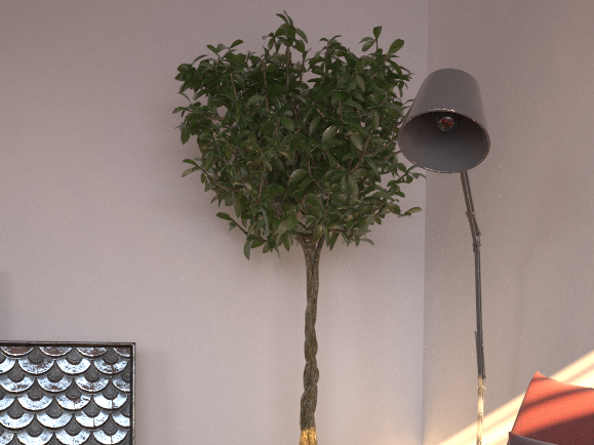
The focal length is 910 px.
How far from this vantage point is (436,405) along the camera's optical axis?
10.4ft

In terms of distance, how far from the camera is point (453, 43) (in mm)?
3257

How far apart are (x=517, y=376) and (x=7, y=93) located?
182 centimetres

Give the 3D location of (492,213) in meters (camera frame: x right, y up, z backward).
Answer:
(0.63, 0.03, -2.90)

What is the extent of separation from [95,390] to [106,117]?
898 mm

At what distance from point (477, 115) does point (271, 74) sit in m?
1.12

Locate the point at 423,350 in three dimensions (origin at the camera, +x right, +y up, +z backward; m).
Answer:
(0.47, -0.47, -3.32)

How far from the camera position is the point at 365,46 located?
273 centimetres

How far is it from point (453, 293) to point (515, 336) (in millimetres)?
439

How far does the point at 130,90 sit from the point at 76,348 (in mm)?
880

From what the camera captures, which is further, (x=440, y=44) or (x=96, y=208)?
(x=440, y=44)

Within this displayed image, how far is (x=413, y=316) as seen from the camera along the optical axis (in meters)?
3.33

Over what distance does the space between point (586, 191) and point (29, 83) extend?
5.78ft

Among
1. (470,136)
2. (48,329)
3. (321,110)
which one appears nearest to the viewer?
(470,136)

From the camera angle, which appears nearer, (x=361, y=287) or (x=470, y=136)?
(x=470, y=136)

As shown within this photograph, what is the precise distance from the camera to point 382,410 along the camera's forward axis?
10.6ft

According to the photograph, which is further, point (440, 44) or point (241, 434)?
point (440, 44)

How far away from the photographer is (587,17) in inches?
98.0

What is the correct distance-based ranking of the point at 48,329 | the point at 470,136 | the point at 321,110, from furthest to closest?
the point at 48,329
the point at 321,110
the point at 470,136

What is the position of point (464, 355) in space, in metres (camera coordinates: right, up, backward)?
(0.56, -0.45, -3.01)

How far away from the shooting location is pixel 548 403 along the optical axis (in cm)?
155

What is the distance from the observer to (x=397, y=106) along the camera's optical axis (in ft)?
9.03

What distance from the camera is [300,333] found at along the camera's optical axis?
3187mm
